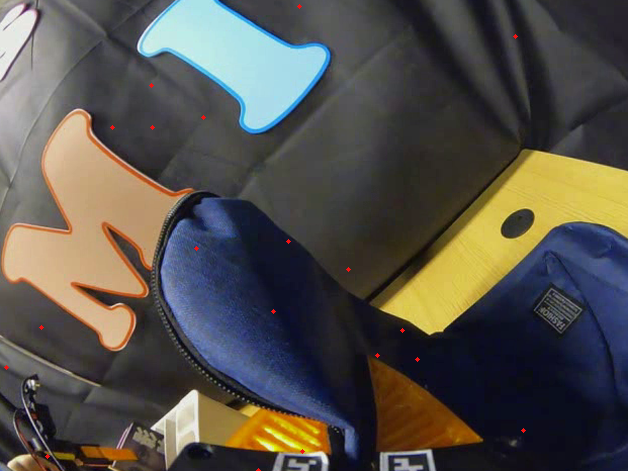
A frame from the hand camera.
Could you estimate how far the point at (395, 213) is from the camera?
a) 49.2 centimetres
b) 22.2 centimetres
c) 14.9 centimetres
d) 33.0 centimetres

a

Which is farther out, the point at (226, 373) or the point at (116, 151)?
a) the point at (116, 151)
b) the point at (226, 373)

a

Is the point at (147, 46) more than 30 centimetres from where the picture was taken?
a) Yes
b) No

a

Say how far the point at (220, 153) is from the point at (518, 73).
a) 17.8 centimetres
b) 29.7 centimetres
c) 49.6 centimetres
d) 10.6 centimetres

c

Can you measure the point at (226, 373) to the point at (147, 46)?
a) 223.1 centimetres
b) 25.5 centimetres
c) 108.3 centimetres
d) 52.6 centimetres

d

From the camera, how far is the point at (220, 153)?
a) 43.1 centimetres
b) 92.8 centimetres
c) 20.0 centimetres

a

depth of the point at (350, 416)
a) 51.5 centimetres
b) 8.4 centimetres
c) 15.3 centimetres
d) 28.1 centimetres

b

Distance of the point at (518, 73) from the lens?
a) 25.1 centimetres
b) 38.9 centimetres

b

